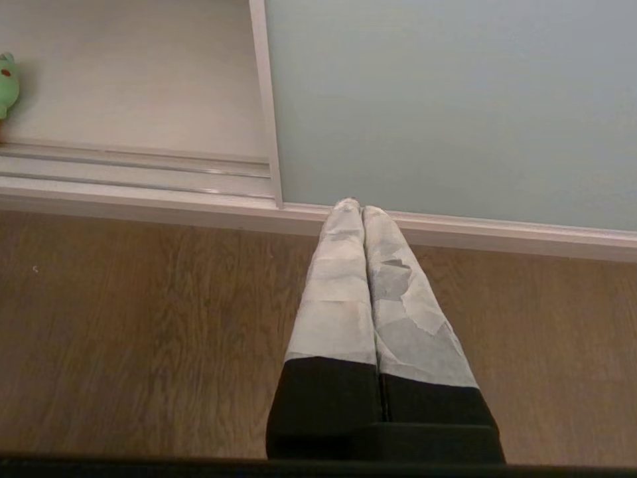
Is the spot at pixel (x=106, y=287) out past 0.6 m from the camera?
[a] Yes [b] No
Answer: [a]
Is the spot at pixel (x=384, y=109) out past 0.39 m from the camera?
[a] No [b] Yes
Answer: [b]
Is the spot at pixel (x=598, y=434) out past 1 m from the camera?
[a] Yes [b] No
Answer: [b]
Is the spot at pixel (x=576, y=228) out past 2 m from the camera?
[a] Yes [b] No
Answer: [b]
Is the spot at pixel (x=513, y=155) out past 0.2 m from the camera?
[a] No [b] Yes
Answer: [b]
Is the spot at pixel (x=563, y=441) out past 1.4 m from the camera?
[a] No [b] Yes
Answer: [a]
